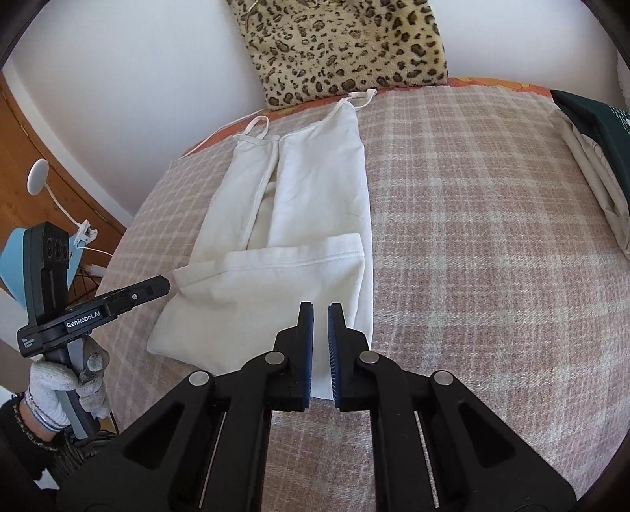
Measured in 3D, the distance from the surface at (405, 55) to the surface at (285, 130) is two hundred forty millimetres.
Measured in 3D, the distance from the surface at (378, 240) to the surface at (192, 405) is one hundred fifty-eight millimetres.
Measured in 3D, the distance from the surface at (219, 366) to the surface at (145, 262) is two hundred seventy-four millimetres.
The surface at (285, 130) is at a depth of three hundred fifty-four millimetres.
